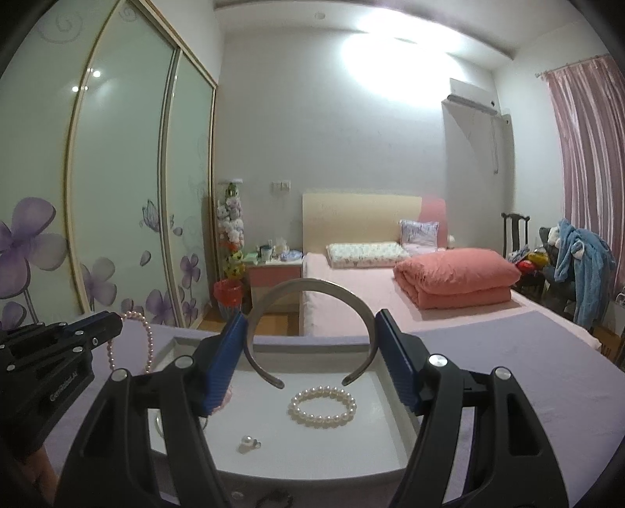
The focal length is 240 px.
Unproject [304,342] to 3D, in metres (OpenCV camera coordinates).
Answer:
(-0.011, 0.132, 0.349)

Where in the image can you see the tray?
(395, 399)

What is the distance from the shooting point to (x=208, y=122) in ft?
6.258

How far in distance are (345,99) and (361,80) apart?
1.006ft

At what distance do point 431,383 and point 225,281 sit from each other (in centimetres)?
214.3

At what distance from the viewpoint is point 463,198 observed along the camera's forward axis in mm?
2206

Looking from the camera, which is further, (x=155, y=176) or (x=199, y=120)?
(x=199, y=120)

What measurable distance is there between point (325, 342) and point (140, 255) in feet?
4.190

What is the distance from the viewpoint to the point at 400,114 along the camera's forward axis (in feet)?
6.660

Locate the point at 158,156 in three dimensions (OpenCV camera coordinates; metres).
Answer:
(-0.990, -0.639, 1.234)

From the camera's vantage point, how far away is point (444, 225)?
7.138 ft

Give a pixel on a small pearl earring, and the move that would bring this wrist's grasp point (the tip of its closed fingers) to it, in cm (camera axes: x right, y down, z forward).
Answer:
(248, 444), offset (-6.5, 15.6, 5.3)

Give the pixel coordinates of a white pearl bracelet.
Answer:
(322, 406)

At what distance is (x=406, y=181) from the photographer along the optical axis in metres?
2.173

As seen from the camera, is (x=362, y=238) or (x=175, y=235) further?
(x=362, y=238)

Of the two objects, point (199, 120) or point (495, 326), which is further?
point (199, 120)

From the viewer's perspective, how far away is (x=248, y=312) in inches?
83.21

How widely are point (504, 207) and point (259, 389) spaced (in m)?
3.235

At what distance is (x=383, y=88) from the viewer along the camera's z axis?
6.448 feet

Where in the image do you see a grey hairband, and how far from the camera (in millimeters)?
[313,287], 132 millimeters

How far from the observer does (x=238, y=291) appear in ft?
6.363
